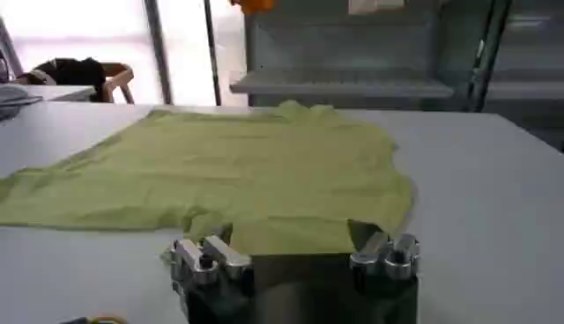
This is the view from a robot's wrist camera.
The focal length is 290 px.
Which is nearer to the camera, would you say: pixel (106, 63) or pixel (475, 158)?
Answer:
Pixel (475, 158).
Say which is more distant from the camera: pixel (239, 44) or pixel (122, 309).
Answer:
Pixel (239, 44).
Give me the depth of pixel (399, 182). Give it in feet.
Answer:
1.2 feet.
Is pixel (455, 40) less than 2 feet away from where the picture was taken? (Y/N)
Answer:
N.
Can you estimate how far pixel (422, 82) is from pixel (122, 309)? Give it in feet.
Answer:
4.3 feet.
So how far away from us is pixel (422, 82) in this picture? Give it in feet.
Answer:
4.0 feet.
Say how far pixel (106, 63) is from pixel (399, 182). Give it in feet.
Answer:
6.9 feet.
